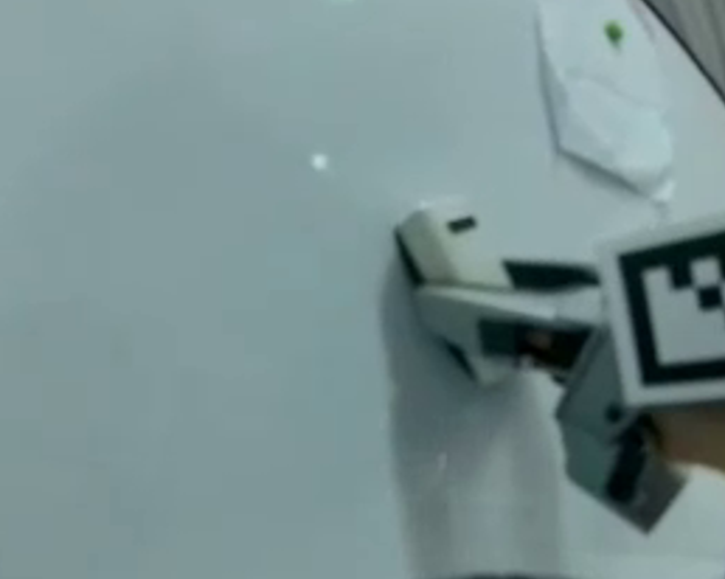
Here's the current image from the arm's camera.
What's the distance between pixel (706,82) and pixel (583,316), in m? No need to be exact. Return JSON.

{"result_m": 0.65}

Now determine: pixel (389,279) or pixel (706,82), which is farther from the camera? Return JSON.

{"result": "pixel (706,82)"}

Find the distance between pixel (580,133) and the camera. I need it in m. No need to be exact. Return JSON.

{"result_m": 0.35}

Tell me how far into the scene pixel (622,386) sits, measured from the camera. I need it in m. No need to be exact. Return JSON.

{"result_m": 0.14}

